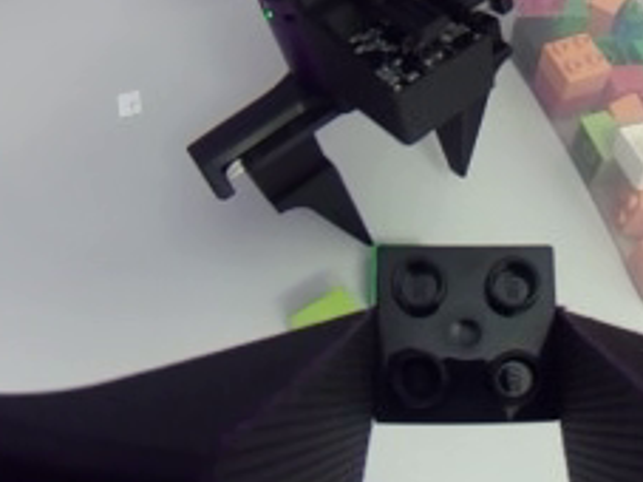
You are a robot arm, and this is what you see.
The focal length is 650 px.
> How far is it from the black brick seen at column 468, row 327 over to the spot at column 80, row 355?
271 millimeters.
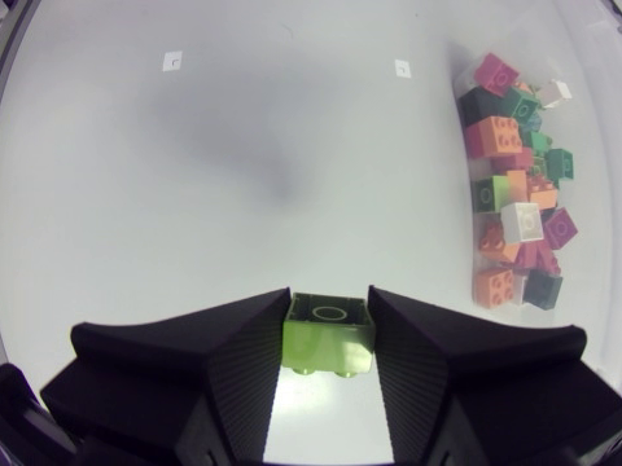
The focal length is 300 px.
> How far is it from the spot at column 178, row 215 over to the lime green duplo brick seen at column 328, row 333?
147 millimeters.
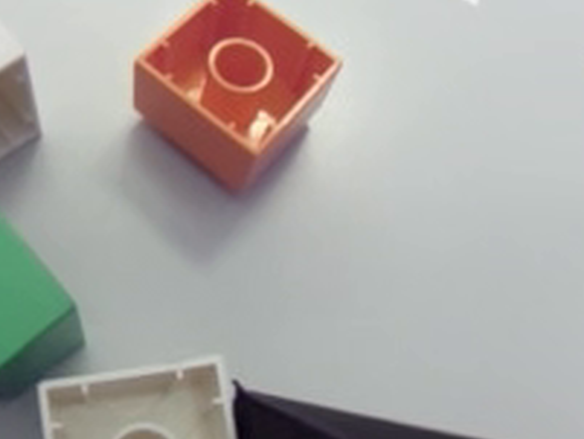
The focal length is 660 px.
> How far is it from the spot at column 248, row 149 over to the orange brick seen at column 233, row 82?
23 millimeters.
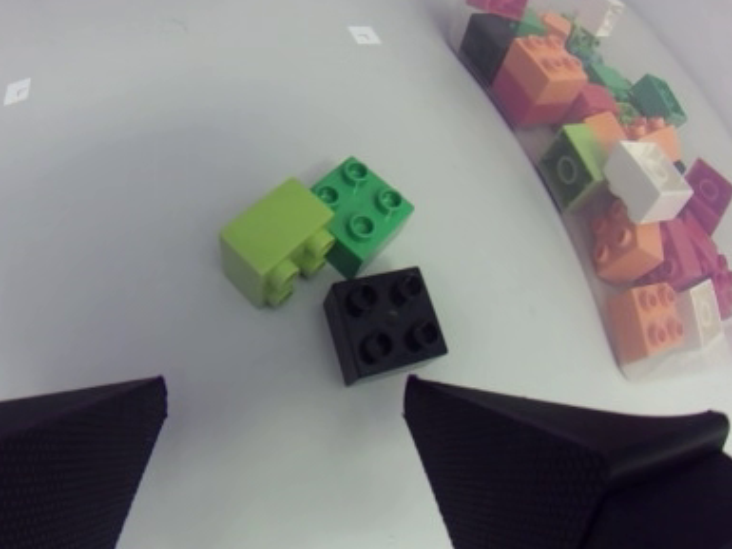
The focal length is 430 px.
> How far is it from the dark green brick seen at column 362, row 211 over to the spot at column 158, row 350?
84 millimeters.
